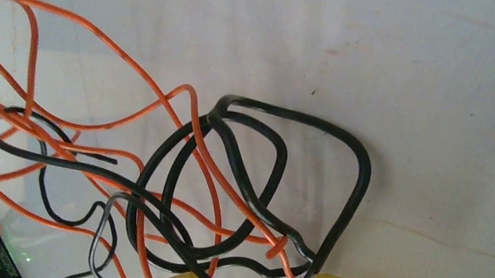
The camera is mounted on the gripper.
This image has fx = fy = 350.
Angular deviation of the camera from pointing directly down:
41°
